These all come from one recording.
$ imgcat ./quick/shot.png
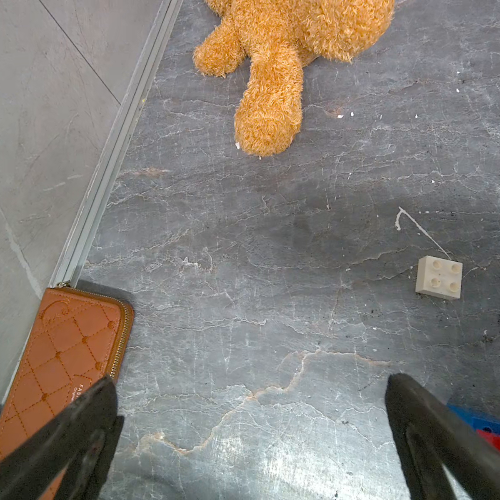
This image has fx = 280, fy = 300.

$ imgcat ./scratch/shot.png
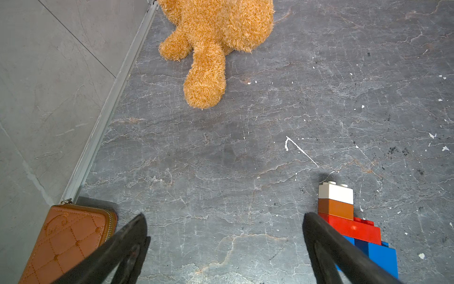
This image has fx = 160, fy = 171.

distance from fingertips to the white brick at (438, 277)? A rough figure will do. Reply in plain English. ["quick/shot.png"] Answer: Distance from the fingertips to the white brick at (438, 277): 0.24 m.
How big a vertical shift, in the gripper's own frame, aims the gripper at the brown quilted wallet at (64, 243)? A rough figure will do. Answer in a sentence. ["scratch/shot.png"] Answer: In the end effector's frame, the brown quilted wallet at (64, 243)'s up/down displacement from the approach line is 0.14 m down.
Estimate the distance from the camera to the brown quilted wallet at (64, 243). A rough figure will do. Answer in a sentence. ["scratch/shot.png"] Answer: The distance between the camera and the brown quilted wallet at (64, 243) comes out to 0.22 m.
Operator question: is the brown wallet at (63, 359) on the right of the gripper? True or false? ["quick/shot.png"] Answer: False
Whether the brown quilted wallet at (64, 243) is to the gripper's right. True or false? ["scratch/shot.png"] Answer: False
